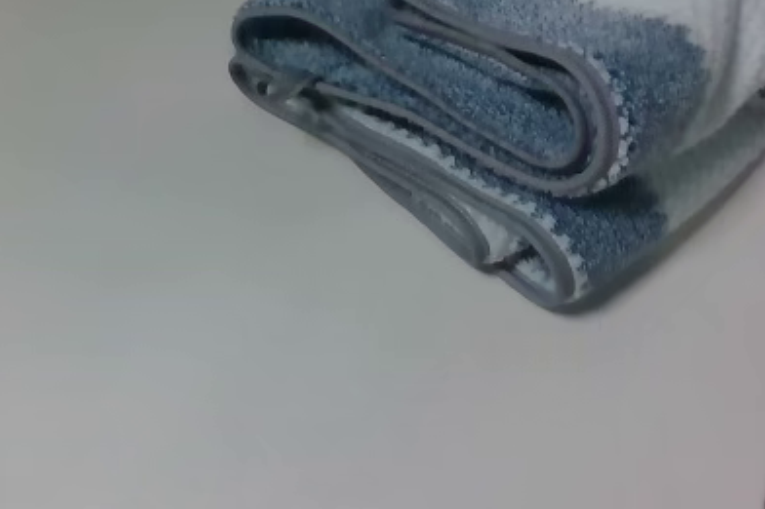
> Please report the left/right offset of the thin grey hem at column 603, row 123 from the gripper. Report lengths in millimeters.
Looks like 126 millimeters to the right.
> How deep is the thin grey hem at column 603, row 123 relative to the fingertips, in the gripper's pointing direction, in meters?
0.286 meters in the pointing direction.
